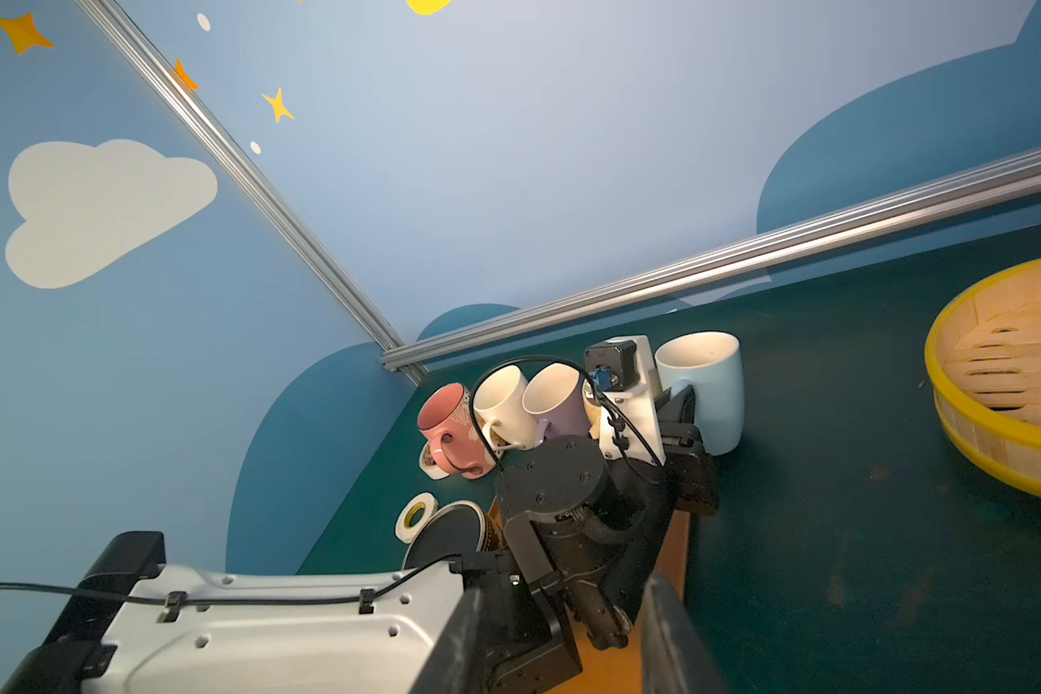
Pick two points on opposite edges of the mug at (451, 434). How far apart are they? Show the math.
True span ≈ 13.1 cm
Edge pixels: (435, 392), (468, 478)
Span in pixels = sqrt((468 - 435)^2 + (478 - 392)^2) = 92 px
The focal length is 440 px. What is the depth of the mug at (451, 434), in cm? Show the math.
Distance = focal length * true span / span in pixels = 440 * 13.1 / 92 = 62.7 cm
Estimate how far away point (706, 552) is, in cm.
41.0
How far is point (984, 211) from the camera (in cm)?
45.8
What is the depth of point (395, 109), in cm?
63.2
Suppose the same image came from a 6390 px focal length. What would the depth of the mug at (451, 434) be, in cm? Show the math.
Distance = focal length * true span / span in pixels = 6390 * 13.1 / 92 = 909.9 cm
